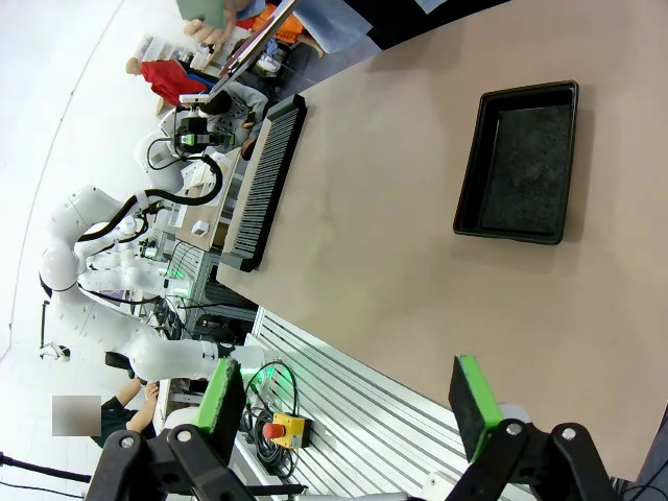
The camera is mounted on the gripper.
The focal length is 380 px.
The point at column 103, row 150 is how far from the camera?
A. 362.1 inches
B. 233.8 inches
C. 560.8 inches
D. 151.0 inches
D

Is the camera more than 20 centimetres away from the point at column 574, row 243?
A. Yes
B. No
A

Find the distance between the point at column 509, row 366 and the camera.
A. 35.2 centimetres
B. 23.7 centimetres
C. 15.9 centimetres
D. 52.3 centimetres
A

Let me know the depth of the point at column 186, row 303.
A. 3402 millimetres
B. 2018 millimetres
B

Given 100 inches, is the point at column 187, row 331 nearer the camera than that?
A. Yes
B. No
A

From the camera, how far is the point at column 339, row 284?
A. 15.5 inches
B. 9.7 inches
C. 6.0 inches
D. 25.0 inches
D

